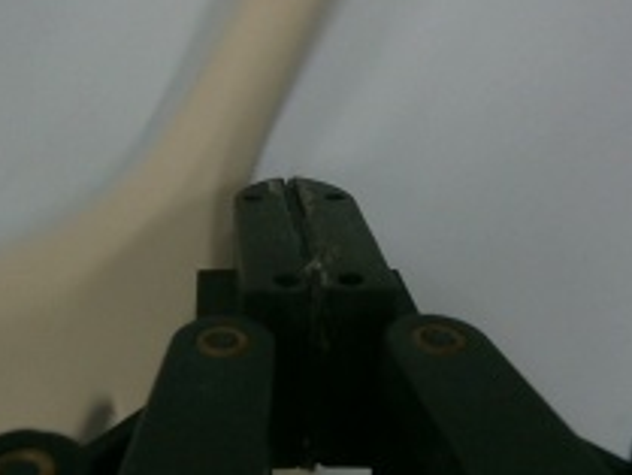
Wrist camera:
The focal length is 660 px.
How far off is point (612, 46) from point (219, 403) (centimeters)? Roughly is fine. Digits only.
11
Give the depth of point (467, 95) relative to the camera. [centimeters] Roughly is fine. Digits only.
13
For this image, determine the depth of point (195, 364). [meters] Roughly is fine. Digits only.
0.07
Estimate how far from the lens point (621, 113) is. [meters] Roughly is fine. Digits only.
0.13
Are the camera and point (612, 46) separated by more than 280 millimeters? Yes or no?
no
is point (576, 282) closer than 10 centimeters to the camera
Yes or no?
no
